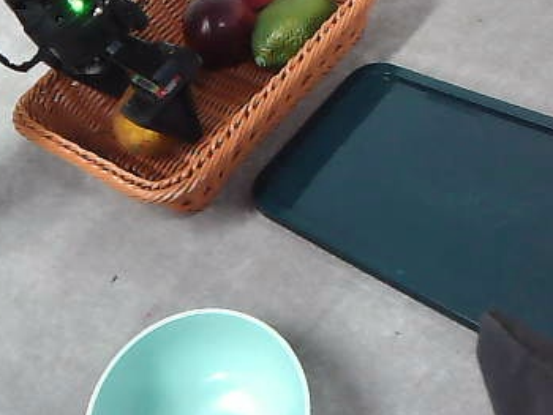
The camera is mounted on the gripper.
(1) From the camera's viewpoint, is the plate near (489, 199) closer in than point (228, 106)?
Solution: yes
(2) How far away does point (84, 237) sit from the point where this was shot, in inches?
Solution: 20.8
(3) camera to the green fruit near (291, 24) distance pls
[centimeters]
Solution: 53.7
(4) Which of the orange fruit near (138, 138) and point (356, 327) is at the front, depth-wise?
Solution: point (356, 327)
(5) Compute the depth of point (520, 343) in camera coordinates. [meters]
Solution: 0.112
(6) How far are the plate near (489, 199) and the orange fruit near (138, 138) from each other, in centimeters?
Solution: 25.1
